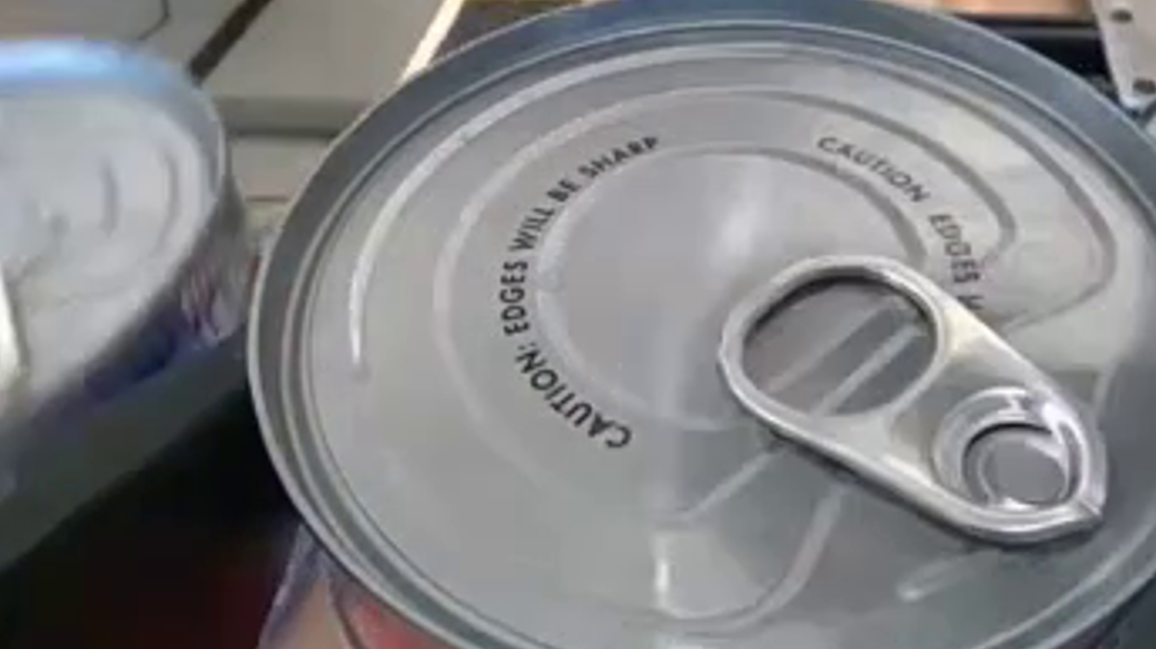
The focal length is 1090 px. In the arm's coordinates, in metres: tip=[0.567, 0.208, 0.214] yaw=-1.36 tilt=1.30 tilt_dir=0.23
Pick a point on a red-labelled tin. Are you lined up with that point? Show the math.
Red-labelled tin: at (744, 364)
Going straight down, the gripper lands at: (731, 361)
Error right in the picture ≈ 0.001 m
Error up in the picture ≈ -0.015 m
Picture right, in the arm's axes = (cos(yaw), sin(yaw)) = (cos(-1.36), sin(-1.36)) = (0.209, -0.978)
Picture up, in the arm's axes = (-sin(yaw), cos(yaw)) = (0.978, 0.209)
Move = error right × picture right + error up × picture up = 0.001 × (0.209, -0.978) + (-0.015) × (0.978, 0.209) = (-0.014, -0.004) m
Goal = tip + move = (0.567, 0.208) + (-0.014, -0.004) = (0.553, 0.204) m
Length of the move = √((-0.014)² + (-0.004)²) = 0.015 m
Lined up (within 0.02 m)? 0.015 < 0.02, so yes
